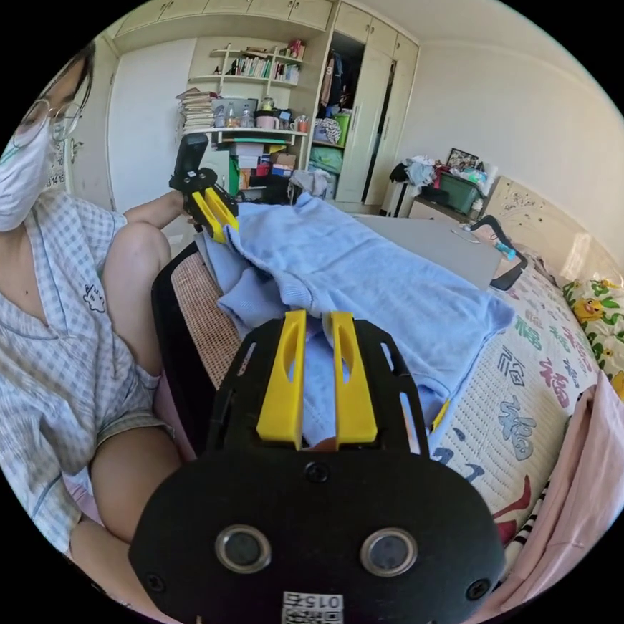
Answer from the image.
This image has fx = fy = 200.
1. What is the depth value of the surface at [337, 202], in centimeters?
~224.7 cm.
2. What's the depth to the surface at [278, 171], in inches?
~69.0 in.
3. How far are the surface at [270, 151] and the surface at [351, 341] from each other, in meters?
~2.448 m.
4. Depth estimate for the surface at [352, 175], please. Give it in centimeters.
~205.2 cm.
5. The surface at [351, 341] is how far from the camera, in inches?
~3.7 in.
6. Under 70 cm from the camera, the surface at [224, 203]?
Yep.
